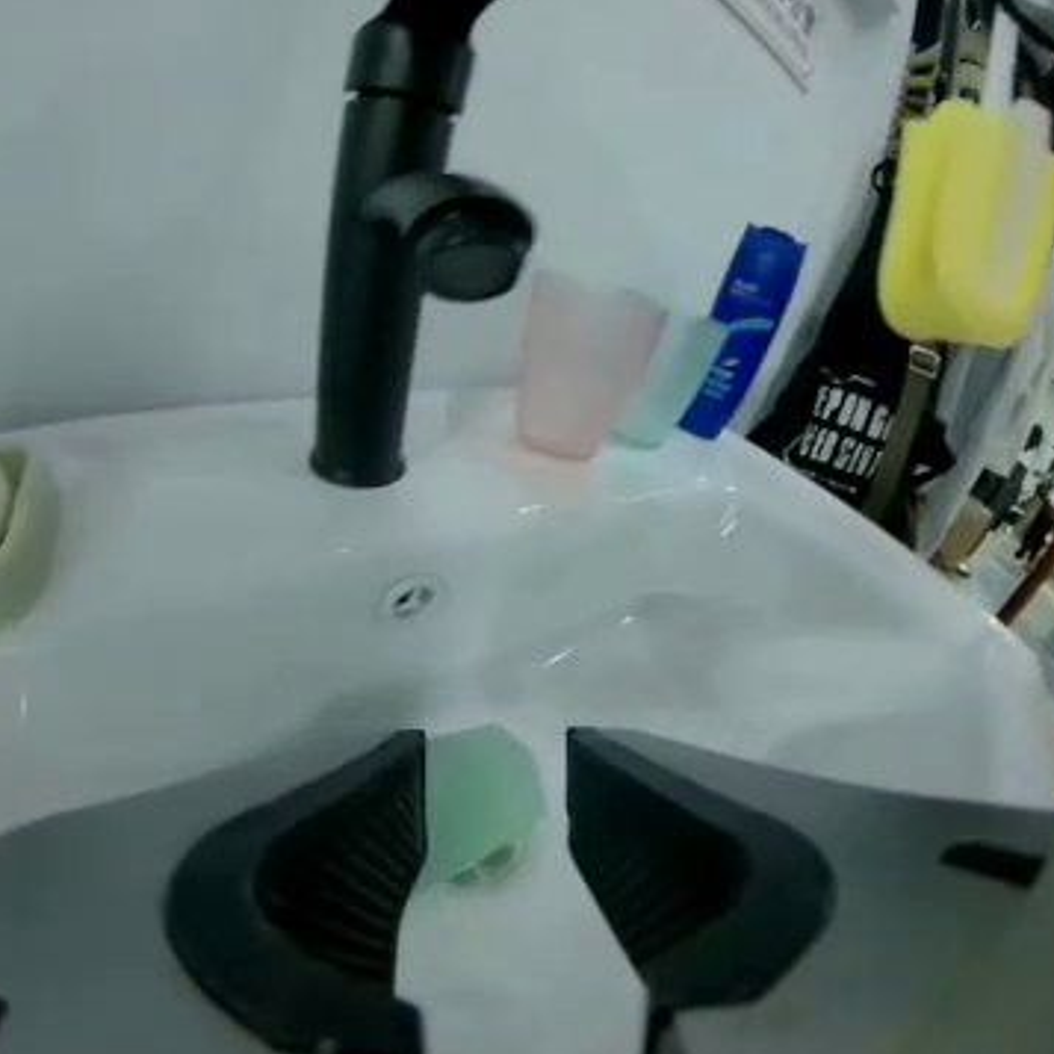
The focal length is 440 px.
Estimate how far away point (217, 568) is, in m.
0.147
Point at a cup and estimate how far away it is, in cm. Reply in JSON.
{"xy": [591, 341], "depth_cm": 22.5}
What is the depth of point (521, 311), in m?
0.304
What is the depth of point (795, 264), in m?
0.278
